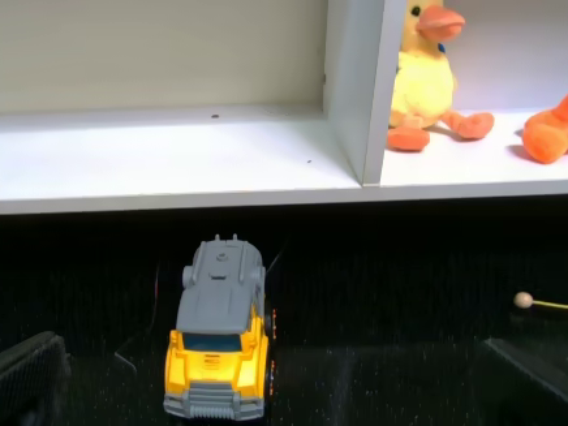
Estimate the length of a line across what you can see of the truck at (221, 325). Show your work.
Actual span ≈ 10.8 cm
Endpoints: (217, 418), (225, 240)
Span in the image = √((225 − 217)² + (418 − 240)²) = 178 px
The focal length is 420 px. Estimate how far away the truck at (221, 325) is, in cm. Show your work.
Distance from the camera = focal length × actual span ÷ span in the image = 420 × 10.8 ÷ 178 = 25.5 cm
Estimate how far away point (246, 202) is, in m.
0.306
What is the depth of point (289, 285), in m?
0.352
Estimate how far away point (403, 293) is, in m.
0.339
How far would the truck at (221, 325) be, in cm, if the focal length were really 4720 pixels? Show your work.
Distance from the camera = focal length × actual span ÷ span in the image = 4720 × 10.8 ÷ 178 = 286.4 cm
